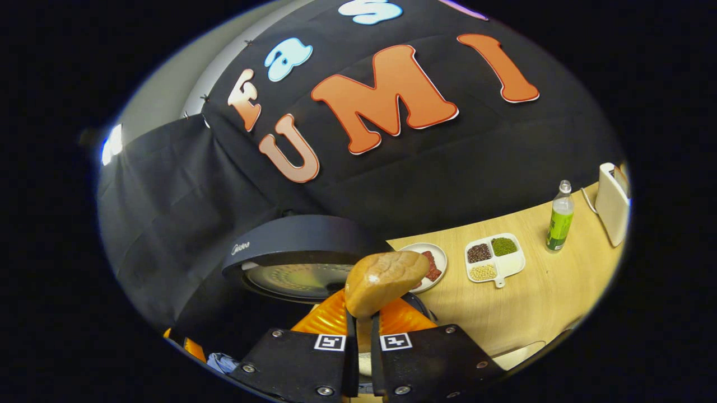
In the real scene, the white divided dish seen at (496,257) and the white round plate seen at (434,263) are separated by 191 mm, point to point.
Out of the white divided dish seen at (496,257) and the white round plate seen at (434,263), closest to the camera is the white divided dish.
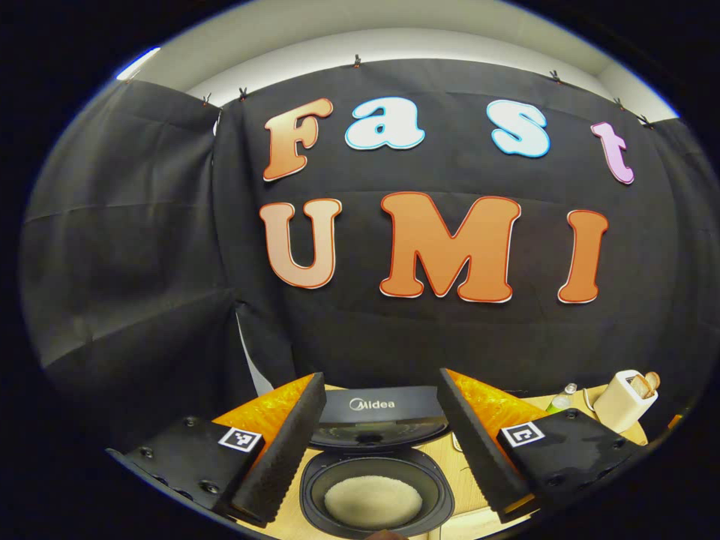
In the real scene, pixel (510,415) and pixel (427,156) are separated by 660 mm, point to point.
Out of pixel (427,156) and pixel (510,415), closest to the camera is pixel (510,415).
